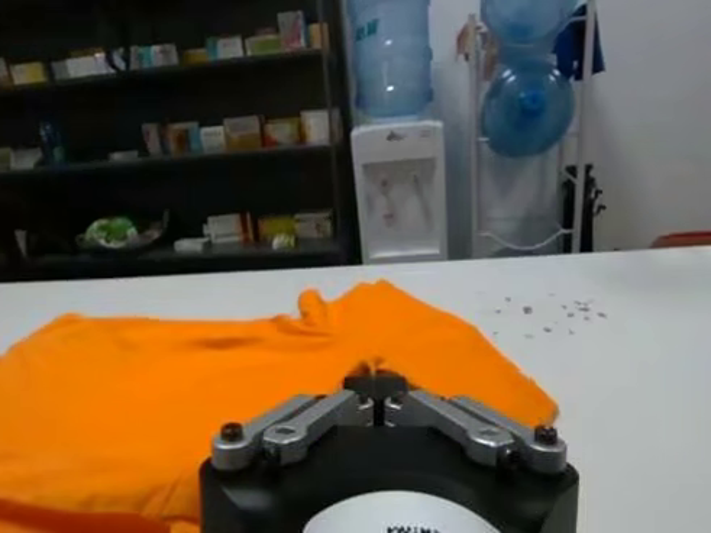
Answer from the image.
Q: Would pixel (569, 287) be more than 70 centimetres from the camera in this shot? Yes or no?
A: no
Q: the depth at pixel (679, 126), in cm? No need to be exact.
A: 172 centimetres or so.
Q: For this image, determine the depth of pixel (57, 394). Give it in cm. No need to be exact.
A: Its depth is about 43 centimetres.
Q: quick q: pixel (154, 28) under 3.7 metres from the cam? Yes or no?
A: yes
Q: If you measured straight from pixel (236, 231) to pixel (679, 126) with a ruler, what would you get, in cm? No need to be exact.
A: It comes to 173 centimetres.
